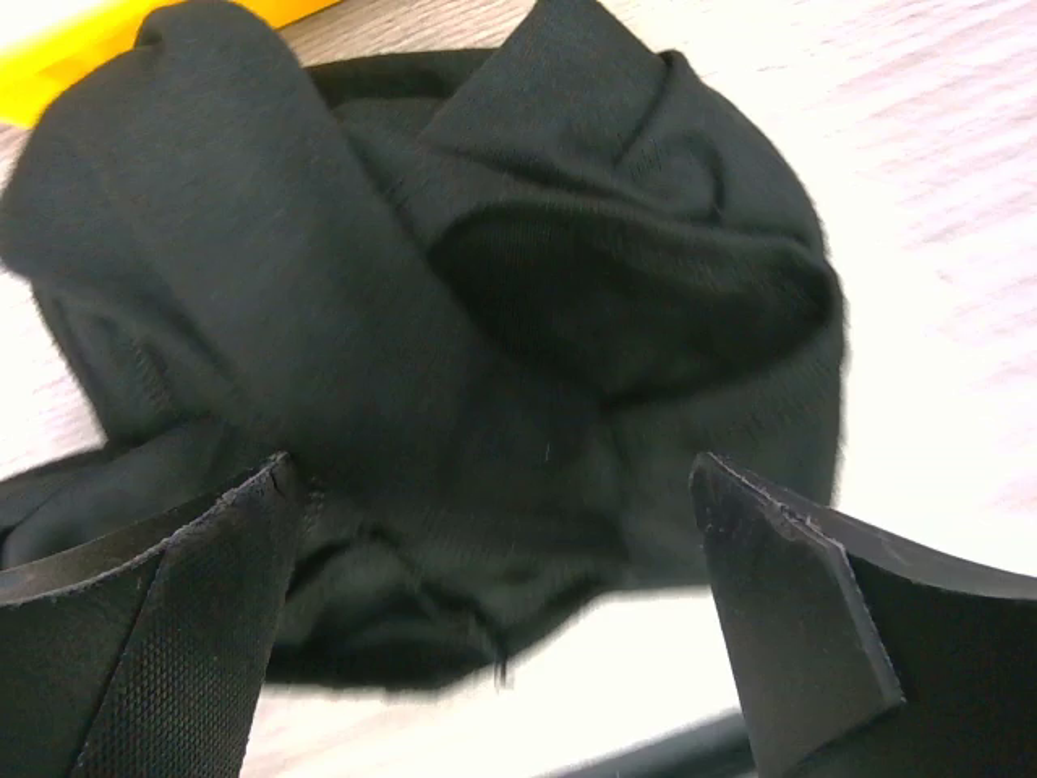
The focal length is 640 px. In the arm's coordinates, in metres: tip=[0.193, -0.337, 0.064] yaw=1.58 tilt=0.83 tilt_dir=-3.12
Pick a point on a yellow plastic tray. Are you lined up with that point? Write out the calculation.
Yellow plastic tray: at (44, 64)
Going straight down, the gripper lands at: (505, 470)
Error right in the picture ≈ -0.114 m
Error up in the picture ≈ 0.098 m
Picture right, in the arm's axes = (cos(yaw), sin(yaw)) = (cos(1.58), sin(1.58)) = (-0.009, 1.000)
Picture up, in the arm's axes = (-sin(yaw), cos(yaw)) = (-1.000, -0.009)
Move = error right × picture right + error up × picture up = -0.114 × (-0.009, 1.000) + 0.098 × (-1.000, -0.009) = (-0.097, -0.115) m
New position = tip + move = (0.193, -0.337) + (-0.097, -0.115) = (0.096, -0.452) m
Distance to move = √((-0.097)² + (-0.115)²) = 0.150 m
Lined up (within 0.02 m)? 0.150 ≥ 0.02, so no
